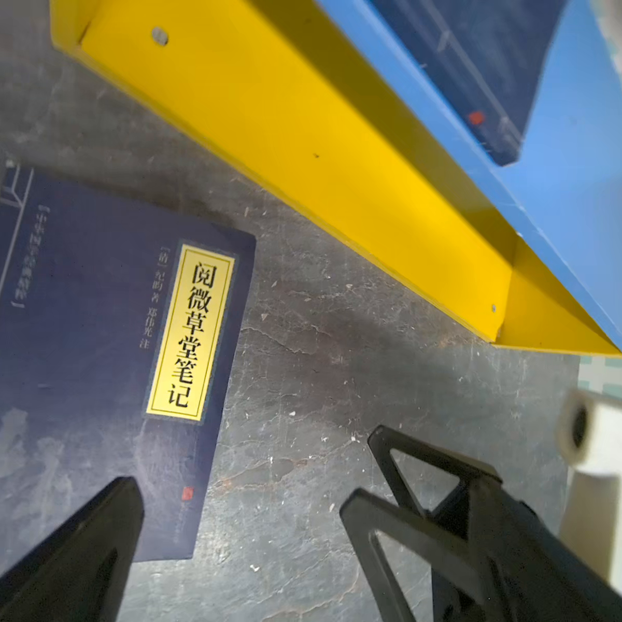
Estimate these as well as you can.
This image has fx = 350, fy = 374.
Sweeping sideways from the photo's centre, which direction gets you to the edge without ever passing the navy floor book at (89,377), right or left?
A) right B) left
A
If a vertical line through the gripper splits the frame and I delete the piece holding the navy floor book, is it the right or left piece that gets deleted?
A) left B) right
A
